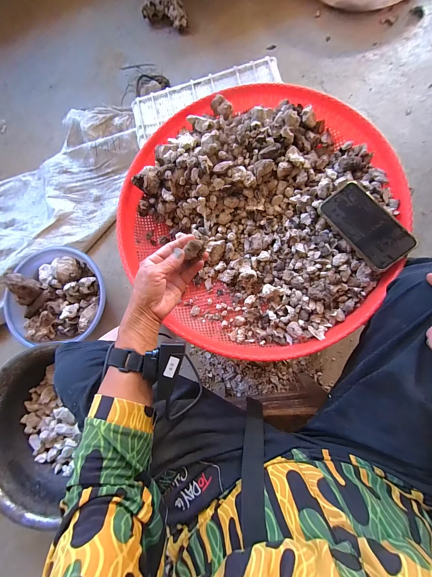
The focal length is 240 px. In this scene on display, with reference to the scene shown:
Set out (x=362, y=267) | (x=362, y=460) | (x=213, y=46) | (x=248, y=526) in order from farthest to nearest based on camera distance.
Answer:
1. (x=213, y=46)
2. (x=362, y=267)
3. (x=362, y=460)
4. (x=248, y=526)

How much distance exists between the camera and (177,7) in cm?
85.5

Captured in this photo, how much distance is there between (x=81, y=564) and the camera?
184 millimetres

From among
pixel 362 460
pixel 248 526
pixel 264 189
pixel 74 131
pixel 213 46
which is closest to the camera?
pixel 248 526

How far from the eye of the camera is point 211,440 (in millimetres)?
384

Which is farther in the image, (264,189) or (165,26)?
(165,26)

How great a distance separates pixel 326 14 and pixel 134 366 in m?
1.292

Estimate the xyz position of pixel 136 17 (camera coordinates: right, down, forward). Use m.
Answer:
(-0.295, -1.011, 0.910)

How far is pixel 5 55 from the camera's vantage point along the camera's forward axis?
3.069ft

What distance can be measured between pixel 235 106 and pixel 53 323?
0.762 m

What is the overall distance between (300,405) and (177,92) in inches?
28.52

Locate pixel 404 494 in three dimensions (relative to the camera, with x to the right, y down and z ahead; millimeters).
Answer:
(234, 256, 302)

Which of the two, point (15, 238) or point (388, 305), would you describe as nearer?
point (388, 305)

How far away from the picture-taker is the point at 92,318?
730 millimetres

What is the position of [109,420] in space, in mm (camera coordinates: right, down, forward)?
(-120, 148, 273)

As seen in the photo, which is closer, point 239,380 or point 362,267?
point 362,267

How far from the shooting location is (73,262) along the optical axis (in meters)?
0.749

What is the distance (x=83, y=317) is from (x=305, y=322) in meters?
0.631

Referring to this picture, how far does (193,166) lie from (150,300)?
255mm

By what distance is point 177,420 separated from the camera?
39.2cm

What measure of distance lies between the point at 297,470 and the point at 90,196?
93.1cm

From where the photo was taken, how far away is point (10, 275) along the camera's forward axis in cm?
68.3

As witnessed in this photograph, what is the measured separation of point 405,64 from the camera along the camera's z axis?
79.8 cm
